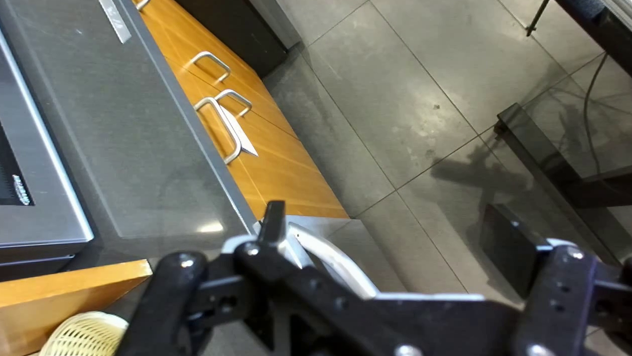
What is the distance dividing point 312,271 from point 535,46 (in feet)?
4.409

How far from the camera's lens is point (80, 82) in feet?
1.478

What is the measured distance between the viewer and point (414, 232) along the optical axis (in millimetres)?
1208

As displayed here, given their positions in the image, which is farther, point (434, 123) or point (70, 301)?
point (434, 123)

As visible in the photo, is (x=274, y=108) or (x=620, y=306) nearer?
(x=620, y=306)

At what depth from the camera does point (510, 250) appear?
138mm

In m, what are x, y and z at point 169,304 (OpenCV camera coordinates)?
(-0.036, 0.031, 0.090)

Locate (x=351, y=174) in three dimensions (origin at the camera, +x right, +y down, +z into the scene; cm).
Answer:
(12.5, -1.2, 128.9)

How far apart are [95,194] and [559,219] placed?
3.878 ft

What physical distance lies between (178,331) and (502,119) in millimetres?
1181

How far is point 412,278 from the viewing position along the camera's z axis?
1.195 metres

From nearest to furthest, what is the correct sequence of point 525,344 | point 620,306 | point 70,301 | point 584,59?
point 525,344 → point 620,306 → point 70,301 → point 584,59

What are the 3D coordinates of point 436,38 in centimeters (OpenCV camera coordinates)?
(41.4, -47.5, 125.8)

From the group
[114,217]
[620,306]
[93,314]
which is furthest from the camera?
[114,217]

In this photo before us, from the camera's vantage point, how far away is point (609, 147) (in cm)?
106.3

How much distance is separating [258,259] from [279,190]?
540 millimetres

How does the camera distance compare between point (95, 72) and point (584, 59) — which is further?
point (584, 59)

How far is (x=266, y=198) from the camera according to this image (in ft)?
1.853

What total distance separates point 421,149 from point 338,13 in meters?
0.602

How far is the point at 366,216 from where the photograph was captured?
1256mm

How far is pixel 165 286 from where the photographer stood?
0.097 m

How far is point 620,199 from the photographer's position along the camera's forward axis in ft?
2.453

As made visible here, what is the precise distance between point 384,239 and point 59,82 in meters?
1.000
